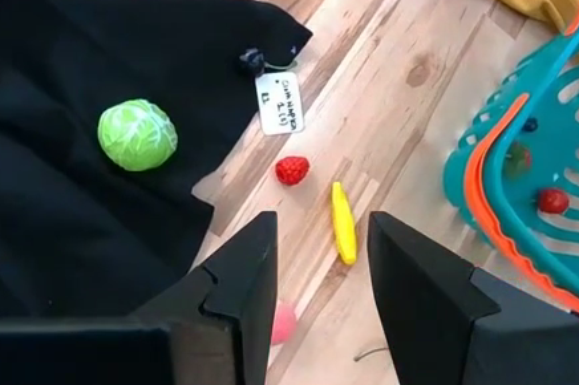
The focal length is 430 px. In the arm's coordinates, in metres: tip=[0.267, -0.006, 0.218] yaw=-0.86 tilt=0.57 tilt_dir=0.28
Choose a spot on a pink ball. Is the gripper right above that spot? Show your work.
Pink ball: pixel (286, 315)
Going straight down, the gripper lands at: (226, 232)
Error right in the image ~ 0.044 m
Error up in the image ~ -0.062 m
Image right, in the arm's axes = (cos(yaw), sin(yaw)) = (cos(-0.86), sin(-0.86)) = (0.652, -0.758)
Image up, in the arm's axes = (-sin(yaw), cos(yaw)) = (0.758, 0.652)
Move = error right * image right + error up * image up = 0.044 * (0.652, -0.758) + (-0.062) * (0.758, 0.652) = (-0.018, -0.074) m
Goal = tip + move = (0.267, -0.006) + (-0.018, -0.074) = (0.249, -0.080) m
Distance to move = sqrt((-0.018)**2 + (-0.074)**2) = 0.076 m
Lined up (within 0.02 m)? 0.076 >= 0.02, so no
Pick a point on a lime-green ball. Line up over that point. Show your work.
Lime-green ball: pixel (138, 140)
Going straight down, the gripper lands at: (226, 232)
Error right in the image ~ -0.065 m
Error up in the image ~ 0.060 m
Image right, in the arm's axes = (cos(yaw), sin(yaw)) = (cos(-0.86), sin(-0.86)) = (0.652, -0.758)
Image up, in the arm's axes = (-sin(yaw), cos(yaw)) = (0.758, 0.652)
Move = error right * image right + error up * image up = -0.065 * (0.652, -0.758) + 0.060 * (0.758, 0.652) = (0.003, 0.088) m
Goal = tip + move = (0.267, -0.006) + (0.003, 0.088) = (0.270, 0.082) m
Distance to move = sqrt(0.003**2 + 0.088**2) = 0.088 m
Lined up before the move (within 0.02 m)? 0.088 >= 0.02, so no
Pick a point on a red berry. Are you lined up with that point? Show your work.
Red berry: pixel (292, 167)
Going straight down, the gripper lands at: (226, 232)
Error right in the image ~ 0.048 m
Error up in the image ~ 0.050 m
Image right, in the arm's axes = (cos(yaw), sin(yaw)) = (cos(-0.86), sin(-0.86)) = (0.652, -0.758)
Image up, in the arm's axes = (-sin(yaw), cos(yaw)) = (0.758, 0.652)
Move = error right * image right + error up * image up = 0.048 * (0.652, -0.758) + 0.050 * (0.758, 0.652) = (0.069, -0.004) m
Goal = tip + move = (0.267, -0.006) + (0.069, -0.004) = (0.336, -0.010) m
Distance to move = sqrt(0.069**2 + (-0.004)**2) = 0.069 m
Lined up (within 0.02 m)? 0.069 >= 0.02, so no
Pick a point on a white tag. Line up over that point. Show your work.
White tag: pixel (278, 86)
Going straight down, the gripper lands at: (226, 232)
Error right in the image ~ 0.039 m
Error up in the image ~ 0.118 m
Image right, in the arm's axes = (cos(yaw), sin(yaw)) = (cos(-0.86), sin(-0.86)) = (0.652, -0.758)
Image up, in the arm's axes = (-sin(yaw), cos(yaw)) = (0.758, 0.652)
Move = error right * image right + error up * image up = 0.039 * (0.652, -0.758) + 0.118 * (0.758, 0.652) = (0.115, 0.047) m
Goal = tip + move = (0.267, -0.006) + (0.115, 0.047) = (0.382, 0.041) m
Distance to move = sqrt(0.115**2 + 0.047**2) = 0.124 m
Lined up before the move (within 0.02 m)? 0.124 >= 0.02, so no
